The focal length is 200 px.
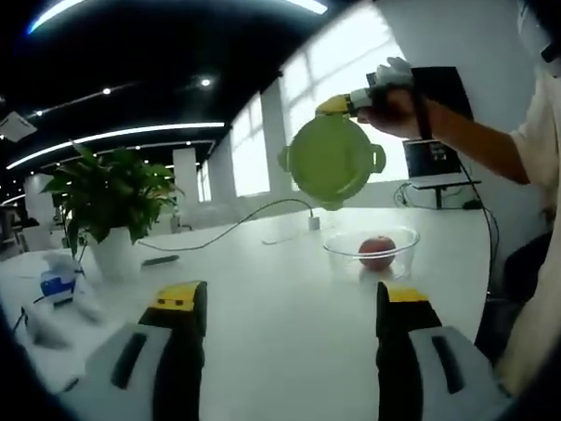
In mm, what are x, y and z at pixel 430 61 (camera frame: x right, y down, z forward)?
(1075, -1070, 781)

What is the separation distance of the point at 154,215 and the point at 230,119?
13.912 ft

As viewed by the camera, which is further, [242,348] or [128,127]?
[128,127]

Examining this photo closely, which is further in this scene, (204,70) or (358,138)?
(204,70)

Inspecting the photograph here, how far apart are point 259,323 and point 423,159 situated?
1120 mm

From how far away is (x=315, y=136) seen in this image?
13.28 inches

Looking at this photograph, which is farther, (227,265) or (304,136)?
(227,265)

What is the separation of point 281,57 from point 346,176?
2874 millimetres

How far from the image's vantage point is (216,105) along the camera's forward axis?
331.0cm

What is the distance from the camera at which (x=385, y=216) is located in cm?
77.7

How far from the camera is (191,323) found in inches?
2.80

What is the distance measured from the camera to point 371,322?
183 mm

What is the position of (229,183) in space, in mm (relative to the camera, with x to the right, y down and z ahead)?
(-1227, -644, 4617)

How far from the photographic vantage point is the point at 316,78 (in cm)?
183.8

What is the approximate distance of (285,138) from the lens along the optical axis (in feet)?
8.164

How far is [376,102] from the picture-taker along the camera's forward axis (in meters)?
0.266

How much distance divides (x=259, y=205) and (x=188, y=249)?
2.732 metres

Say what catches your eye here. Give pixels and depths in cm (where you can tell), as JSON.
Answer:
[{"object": "potted plant", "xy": [111, 199]}, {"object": "red tomato", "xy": [377, 249]}, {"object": "stand", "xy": [439, 183], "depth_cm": 66.6}, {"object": "clear round container", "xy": [397, 239]}, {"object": "round green lid", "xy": [332, 159], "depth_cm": 32.5}]
